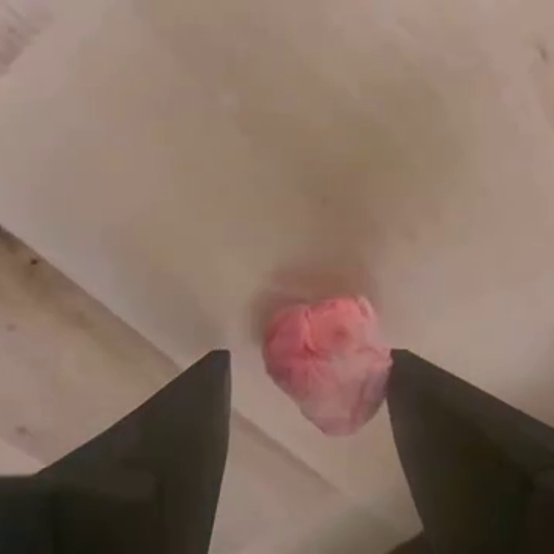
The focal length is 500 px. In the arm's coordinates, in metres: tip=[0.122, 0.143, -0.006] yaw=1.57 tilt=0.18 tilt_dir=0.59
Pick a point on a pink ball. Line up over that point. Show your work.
Pink ball: at (328, 368)
Spot straight below the gripper: (315, 356)
Offset right in the image ≈ 0.003 m
Offset up in the image ≈ -0.002 m
Image right, in the arm's axes = (cos(yaw), sin(yaw)) = (cos(1.57), sin(1.57)) = (0.001, 1.000)
Image up, in the arm's axes = (-sin(yaw), cos(yaw)) = (-1.000, 0.001)
Move = offset right * image right + offset up * image up = 0.003 * (0.001, 1.000) + (-0.002) * (-1.000, 0.001) = (0.002, 0.003) m
Target = tip + move = (0.122, 0.143) + (0.002, 0.003) = (0.124, 0.146) m
Distance to move = sqrt(0.002^2 + 0.003^2) = 0.004 m
Lined up already (within 0.02 m)? 0.004 < 0.02, so yes
